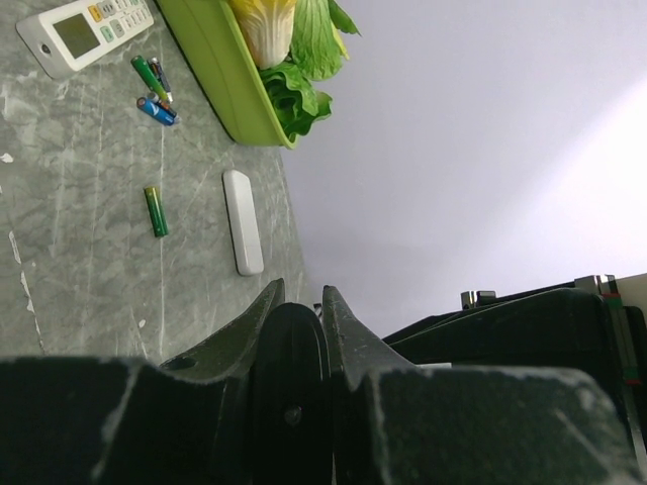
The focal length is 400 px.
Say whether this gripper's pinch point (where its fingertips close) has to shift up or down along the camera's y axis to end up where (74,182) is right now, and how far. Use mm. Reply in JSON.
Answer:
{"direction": "up", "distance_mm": 60}

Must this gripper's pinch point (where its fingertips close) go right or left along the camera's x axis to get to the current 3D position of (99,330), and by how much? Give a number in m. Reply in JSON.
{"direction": "left", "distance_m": 0.143}

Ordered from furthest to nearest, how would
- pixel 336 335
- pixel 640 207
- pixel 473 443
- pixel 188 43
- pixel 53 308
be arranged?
pixel 640 207, pixel 188 43, pixel 53 308, pixel 336 335, pixel 473 443

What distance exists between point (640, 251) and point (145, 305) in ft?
2.767

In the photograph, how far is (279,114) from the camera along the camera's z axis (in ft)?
1.768

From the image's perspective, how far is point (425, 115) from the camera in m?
0.759

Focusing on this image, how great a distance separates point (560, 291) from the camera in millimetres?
139

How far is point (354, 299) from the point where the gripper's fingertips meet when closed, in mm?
701

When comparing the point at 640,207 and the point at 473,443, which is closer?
the point at 473,443

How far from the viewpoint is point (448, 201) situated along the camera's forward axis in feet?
2.543

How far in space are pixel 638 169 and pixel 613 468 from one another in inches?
34.94

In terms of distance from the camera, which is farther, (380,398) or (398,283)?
(398,283)

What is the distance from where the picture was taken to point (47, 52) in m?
0.250

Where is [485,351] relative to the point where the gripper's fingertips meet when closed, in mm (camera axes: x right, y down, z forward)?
(70, 24, 5)

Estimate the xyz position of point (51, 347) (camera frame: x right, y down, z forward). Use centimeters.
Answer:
(-15.6, 5.9, 22.5)

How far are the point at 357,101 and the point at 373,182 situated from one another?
162 millimetres

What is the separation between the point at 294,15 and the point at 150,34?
187 millimetres

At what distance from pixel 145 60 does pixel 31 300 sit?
0.261 metres

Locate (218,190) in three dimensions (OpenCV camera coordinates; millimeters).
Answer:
(-125, -66, 479)

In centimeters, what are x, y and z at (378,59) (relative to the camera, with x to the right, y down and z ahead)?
(10.9, -35.9, 76.0)

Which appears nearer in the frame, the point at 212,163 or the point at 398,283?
the point at 212,163

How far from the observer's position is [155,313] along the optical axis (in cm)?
32.0

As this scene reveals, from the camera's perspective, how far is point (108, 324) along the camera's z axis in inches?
10.64

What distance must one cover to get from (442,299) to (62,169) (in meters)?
0.707

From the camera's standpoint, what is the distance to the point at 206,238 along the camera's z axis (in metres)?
0.428

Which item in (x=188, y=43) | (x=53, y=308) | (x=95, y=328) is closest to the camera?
(x=53, y=308)

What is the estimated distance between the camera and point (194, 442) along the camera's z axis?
0.164 feet
